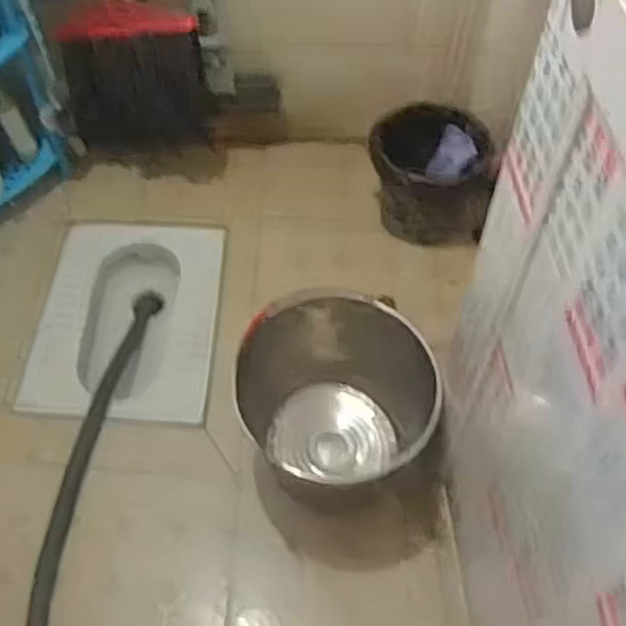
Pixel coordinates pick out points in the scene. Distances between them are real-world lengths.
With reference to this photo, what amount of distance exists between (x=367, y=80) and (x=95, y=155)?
71.6cm

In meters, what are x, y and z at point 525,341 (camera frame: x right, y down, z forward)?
(0.223, 0.024, 0.853)

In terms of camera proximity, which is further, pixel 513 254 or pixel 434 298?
pixel 434 298

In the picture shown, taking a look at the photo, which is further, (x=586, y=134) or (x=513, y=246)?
(x=513, y=246)

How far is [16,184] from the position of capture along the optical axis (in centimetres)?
176.9

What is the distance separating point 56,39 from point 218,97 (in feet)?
1.305

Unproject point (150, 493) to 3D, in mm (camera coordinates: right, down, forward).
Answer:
(-311, 332, 1452)

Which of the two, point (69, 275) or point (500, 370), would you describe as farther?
point (69, 275)

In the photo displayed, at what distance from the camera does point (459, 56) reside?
1.571 meters

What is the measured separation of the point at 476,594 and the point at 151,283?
38.89 inches

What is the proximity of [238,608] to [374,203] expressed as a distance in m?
0.922

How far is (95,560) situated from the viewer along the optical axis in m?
1.362

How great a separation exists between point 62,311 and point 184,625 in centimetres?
68.2

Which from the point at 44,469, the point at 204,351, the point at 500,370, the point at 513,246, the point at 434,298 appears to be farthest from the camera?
the point at 434,298

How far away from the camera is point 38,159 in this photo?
175.8 cm

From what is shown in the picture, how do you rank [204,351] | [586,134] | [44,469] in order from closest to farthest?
[586,134]
[44,469]
[204,351]

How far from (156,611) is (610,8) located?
3.851ft

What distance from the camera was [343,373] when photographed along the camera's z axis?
55.80 inches

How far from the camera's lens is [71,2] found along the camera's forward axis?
1.485 meters

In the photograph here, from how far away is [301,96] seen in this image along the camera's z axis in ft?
5.797

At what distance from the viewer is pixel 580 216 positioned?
0.671 m

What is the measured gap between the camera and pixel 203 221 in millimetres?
1764

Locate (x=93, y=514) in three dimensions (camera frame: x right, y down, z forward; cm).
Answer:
(-40.2, 35.7, 139.1)
